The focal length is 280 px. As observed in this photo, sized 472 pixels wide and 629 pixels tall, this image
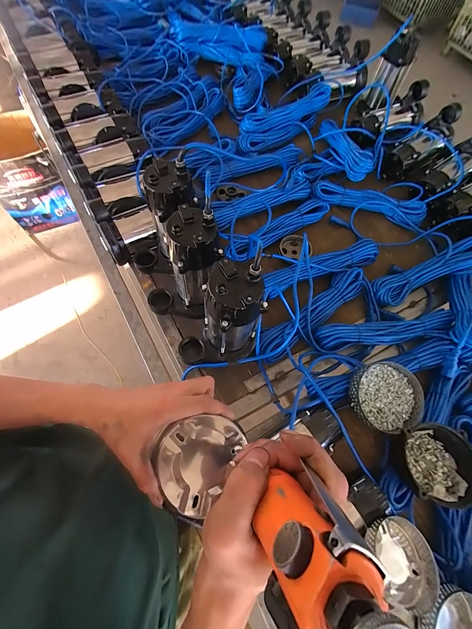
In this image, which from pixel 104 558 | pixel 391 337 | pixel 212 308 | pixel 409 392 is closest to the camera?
pixel 104 558

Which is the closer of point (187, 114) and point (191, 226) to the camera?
point (191, 226)

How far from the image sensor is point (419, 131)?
0.95 metres

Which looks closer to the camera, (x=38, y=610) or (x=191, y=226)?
(x=38, y=610)

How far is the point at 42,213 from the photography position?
65.06 inches

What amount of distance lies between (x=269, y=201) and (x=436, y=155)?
2.175 feet

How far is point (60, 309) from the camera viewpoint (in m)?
1.55

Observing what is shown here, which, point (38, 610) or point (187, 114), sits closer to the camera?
point (38, 610)

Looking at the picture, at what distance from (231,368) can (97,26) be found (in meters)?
1.58

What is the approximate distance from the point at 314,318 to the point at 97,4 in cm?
166.5

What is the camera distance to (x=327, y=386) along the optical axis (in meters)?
0.58

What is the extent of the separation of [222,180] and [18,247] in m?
1.56

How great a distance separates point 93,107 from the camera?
2.728ft

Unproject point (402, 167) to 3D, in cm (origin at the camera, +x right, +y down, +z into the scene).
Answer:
(54.6, -48.0, 90.2)

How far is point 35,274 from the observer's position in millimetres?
1640

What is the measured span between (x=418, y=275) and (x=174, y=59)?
128.1 centimetres

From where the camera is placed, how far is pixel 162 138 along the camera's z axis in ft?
2.99

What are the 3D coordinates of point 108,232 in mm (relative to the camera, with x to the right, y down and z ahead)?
(-296, -190, 642)

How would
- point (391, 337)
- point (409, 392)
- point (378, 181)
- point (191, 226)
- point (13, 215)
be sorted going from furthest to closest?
point (13, 215) → point (378, 181) → point (391, 337) → point (409, 392) → point (191, 226)

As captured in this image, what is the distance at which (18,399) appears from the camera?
0.30 metres

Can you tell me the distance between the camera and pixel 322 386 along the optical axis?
579 mm

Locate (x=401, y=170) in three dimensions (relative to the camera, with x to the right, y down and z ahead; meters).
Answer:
(0.548, -0.476, 0.911)

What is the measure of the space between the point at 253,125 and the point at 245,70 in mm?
458
